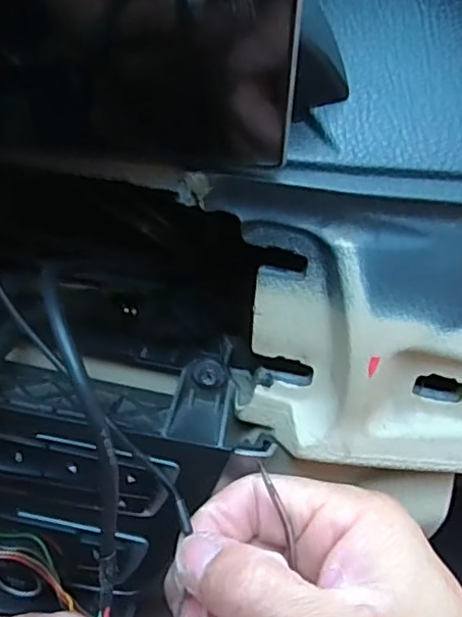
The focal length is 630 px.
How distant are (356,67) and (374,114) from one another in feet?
0.056

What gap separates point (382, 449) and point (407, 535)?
0.039 metres

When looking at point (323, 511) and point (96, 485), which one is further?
point (96, 485)

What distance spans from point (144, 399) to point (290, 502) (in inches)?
2.84

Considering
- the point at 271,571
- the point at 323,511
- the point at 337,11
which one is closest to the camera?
the point at 271,571

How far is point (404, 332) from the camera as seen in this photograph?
201 millimetres

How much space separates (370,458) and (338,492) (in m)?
0.027

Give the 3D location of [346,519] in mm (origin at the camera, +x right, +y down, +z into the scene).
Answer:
(36, 65, 187)

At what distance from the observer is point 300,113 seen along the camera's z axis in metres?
0.208

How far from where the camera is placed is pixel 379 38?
0.210m

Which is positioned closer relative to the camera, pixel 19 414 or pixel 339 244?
pixel 339 244

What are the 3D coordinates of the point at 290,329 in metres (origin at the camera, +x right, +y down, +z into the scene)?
(0.020, 0.008, 0.213)

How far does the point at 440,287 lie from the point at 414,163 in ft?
0.124

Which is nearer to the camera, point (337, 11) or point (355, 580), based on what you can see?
point (355, 580)

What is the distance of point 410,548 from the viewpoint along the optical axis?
17.9cm

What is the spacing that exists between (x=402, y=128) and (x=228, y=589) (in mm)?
147

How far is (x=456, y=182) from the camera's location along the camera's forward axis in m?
0.197

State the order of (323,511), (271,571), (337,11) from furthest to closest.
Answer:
1. (337,11)
2. (323,511)
3. (271,571)

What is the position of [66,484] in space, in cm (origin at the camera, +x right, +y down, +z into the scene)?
(-6.2, 6.6, 22.8)

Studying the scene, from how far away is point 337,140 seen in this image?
0.200 meters

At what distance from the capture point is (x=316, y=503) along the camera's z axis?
0.194 metres

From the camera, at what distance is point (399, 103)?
20.6 cm

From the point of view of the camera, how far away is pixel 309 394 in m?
0.221
